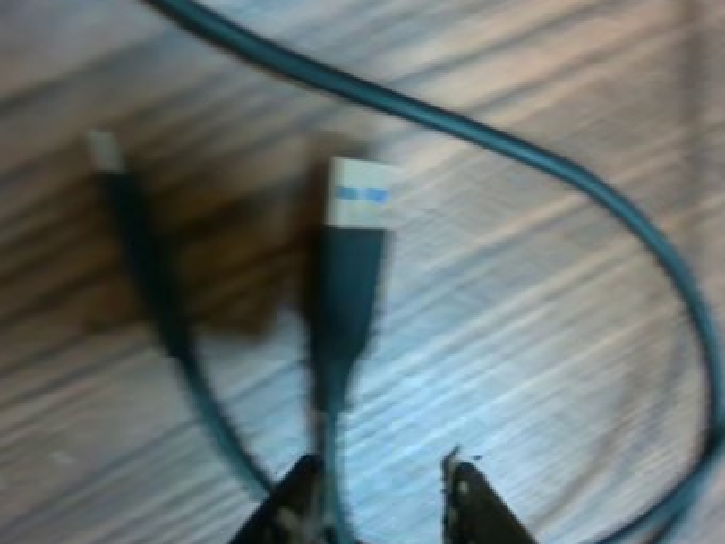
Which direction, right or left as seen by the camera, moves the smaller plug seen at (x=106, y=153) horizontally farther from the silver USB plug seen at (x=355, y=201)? Left.
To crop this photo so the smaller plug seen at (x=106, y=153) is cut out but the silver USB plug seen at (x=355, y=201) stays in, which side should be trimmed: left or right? Left.
